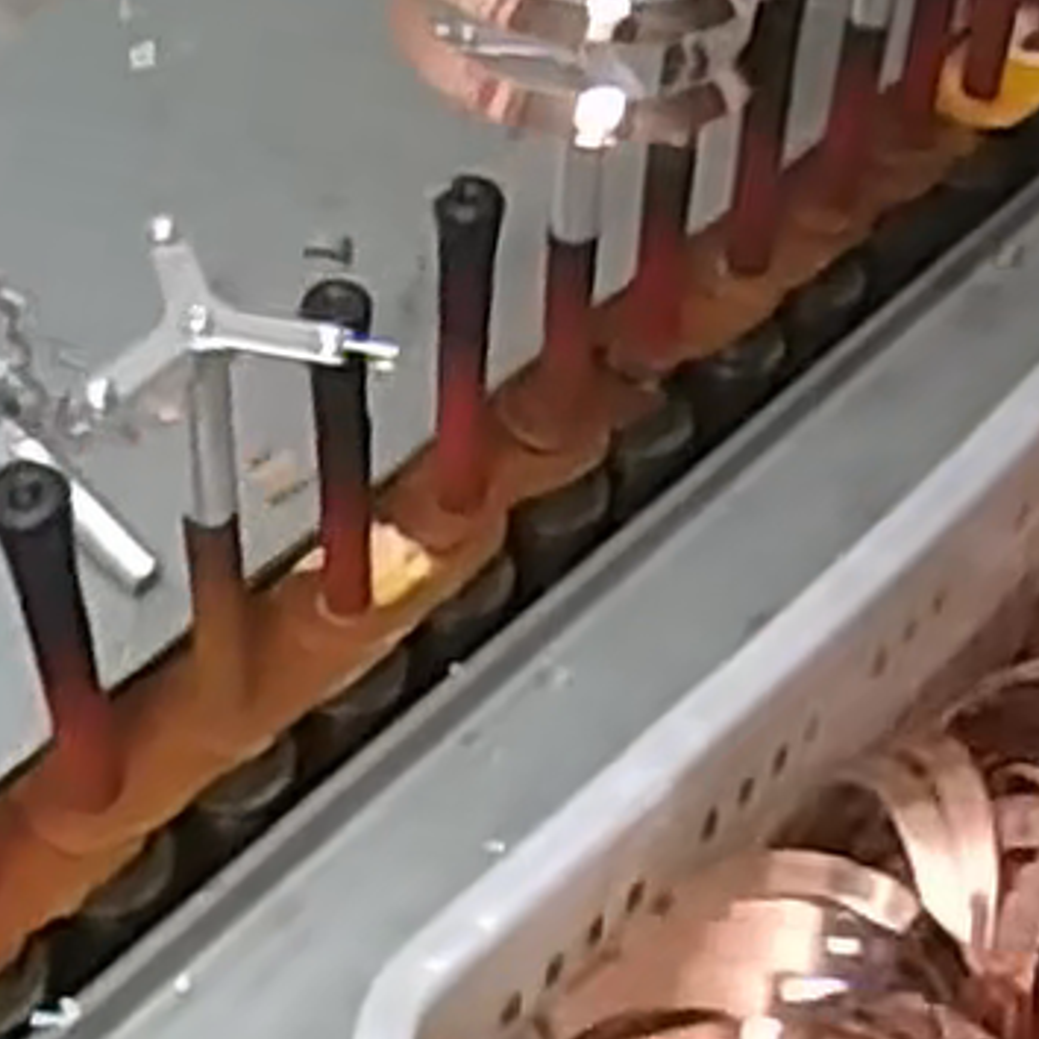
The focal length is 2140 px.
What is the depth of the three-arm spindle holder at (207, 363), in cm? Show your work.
Endpoints: (184, 238), (359, 612)
Real span: about 12.3 cm
Span in the image = sqrt((359 - 184)^2 + (612 - 238)^2) = 413 px
Depth = focal length * real span / span in the image = 2140 * 12.3 / 413 = 63.7 cm
